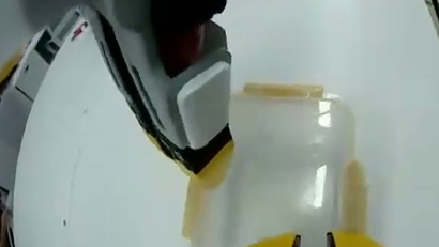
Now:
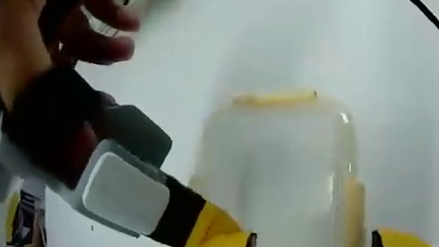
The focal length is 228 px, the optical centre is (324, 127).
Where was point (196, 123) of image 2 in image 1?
hidden
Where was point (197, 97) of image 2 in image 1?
hidden
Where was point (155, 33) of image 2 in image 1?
hidden
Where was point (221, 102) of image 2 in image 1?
hidden
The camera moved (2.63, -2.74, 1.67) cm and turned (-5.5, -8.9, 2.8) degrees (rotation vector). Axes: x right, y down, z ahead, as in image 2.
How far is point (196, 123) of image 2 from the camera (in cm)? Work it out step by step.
Match in image 1: hidden, so can't triangulate
Estimated depth ≈ 24.4 cm
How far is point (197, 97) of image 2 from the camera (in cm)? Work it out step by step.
Match in image 1: hidden, so can't triangulate
Estimated depth ≈ 25.6 cm
